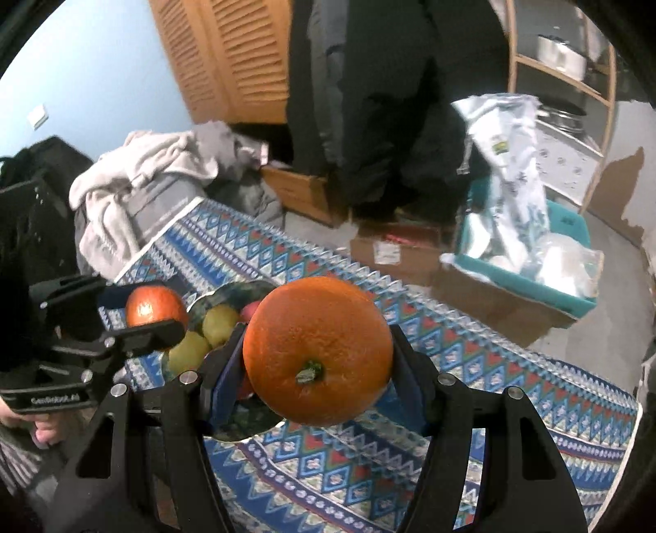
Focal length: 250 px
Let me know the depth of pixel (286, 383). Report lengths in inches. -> 3.1 inches.
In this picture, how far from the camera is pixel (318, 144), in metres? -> 0.589 metres.
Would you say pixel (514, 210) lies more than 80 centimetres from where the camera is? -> No.
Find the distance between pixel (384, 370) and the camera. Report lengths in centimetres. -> 8.7 centimetres.
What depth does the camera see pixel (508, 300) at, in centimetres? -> 40.0 centimetres.
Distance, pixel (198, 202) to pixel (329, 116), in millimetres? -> 394 millimetres.
